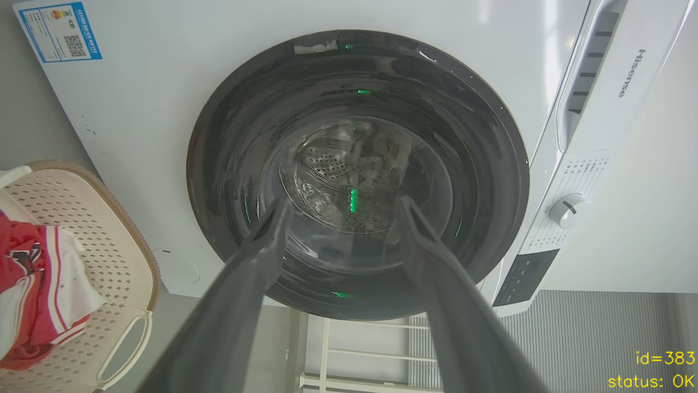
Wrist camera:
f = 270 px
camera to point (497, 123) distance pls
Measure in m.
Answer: 0.315 m
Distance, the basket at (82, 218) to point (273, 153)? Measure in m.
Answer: 0.310 m
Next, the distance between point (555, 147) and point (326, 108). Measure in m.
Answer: 0.325 m
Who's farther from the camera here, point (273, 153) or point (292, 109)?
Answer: Point (273, 153)
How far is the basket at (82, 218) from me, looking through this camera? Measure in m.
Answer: 0.390 m
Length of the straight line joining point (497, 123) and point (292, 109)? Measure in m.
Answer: 0.251 m
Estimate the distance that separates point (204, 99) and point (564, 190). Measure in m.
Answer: 0.556 m
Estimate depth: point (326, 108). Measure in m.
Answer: 0.341 m
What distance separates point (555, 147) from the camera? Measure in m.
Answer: 0.371 m
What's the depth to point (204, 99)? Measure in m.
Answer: 0.363 m
